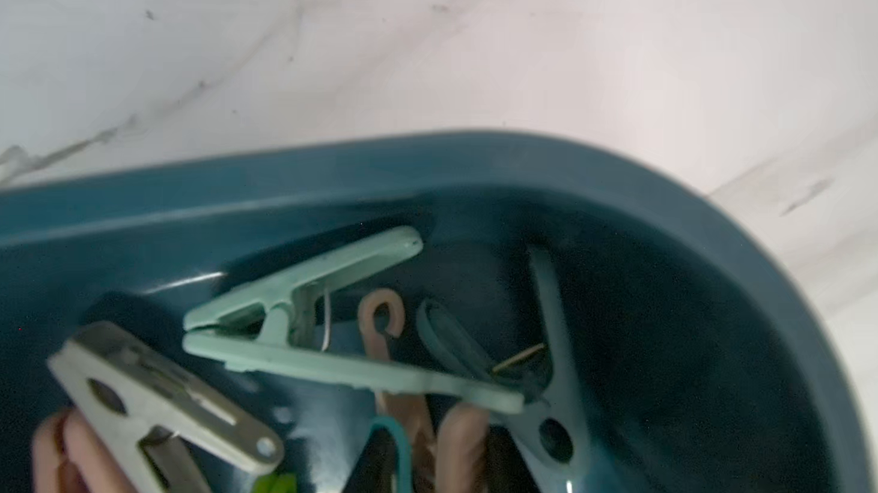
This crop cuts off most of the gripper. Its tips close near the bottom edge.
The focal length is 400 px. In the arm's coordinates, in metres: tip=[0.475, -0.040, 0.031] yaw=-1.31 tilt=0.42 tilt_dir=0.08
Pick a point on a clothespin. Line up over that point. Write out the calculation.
Clothespin: at (145, 402)
Where the gripper would land: (440, 454)
Offset right in the picture ≈ -0.067 m
Offset up in the picture ≈ 0.013 m
Picture right, in the arm's axes = (cos(yaw), sin(yaw)) = (cos(-1.31), sin(-1.31)) = (0.258, -0.966)
Picture up, in the arm's axes = (-sin(yaw), cos(yaw)) = (0.966, 0.258)
Move = offset right · picture right + offset up · picture up = -0.067 · (0.258, -0.966) + 0.013 · (0.966, 0.258) = (-0.005, 0.068) m
Goal = tip + move = (0.475, -0.040) + (-0.005, 0.068) = (0.470, 0.028) m
Length of the move = √((-0.005)² + 0.068²) = 0.068 m
Already lined up (within 0.02 m)? 0.068 ≥ 0.02, so no
